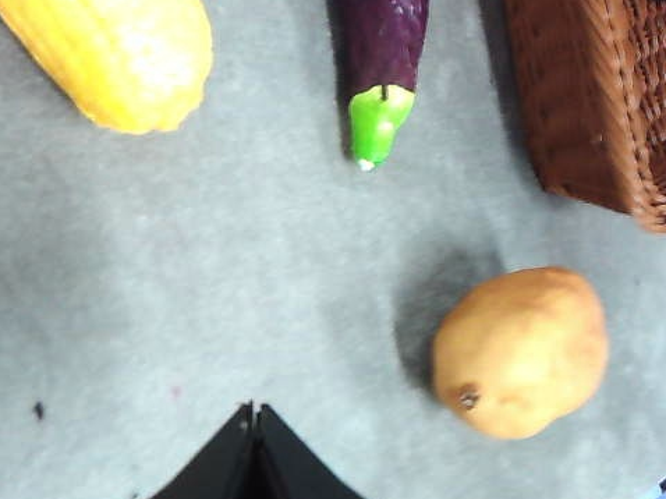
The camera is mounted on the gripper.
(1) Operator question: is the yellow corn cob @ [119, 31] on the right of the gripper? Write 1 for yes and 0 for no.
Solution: 0
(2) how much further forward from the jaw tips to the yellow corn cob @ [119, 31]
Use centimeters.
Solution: 5.9cm or so.
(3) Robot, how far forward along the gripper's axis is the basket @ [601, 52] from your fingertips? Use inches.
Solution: The basket @ [601, 52]: 7.8in.
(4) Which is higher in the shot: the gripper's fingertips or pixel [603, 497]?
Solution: The gripper's fingertips are higher in the shot.
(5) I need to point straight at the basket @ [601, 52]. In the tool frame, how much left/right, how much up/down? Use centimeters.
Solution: Move the gripper 16.0cm to the right and 7.5cm up.
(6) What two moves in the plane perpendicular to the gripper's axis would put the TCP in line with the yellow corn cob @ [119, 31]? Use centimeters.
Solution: You'd move 3.4cm to the left and 7.9cm up.
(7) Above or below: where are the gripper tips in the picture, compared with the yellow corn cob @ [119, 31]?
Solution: The gripper tips appear below the yellow corn cob @ [119, 31] in the picture.
